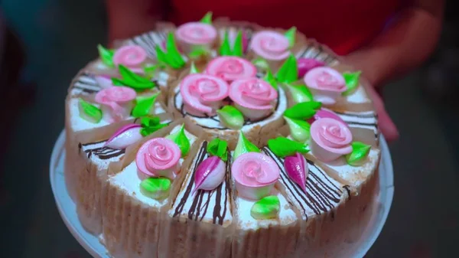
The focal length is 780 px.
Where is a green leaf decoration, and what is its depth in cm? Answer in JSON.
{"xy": [132, 80], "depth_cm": 66.0}
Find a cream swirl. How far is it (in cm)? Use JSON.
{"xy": [231, 68], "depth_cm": 67.0}
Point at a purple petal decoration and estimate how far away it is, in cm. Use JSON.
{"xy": [297, 169], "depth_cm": 59.1}
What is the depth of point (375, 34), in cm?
80.3
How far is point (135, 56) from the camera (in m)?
0.69
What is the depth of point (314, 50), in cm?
73.8
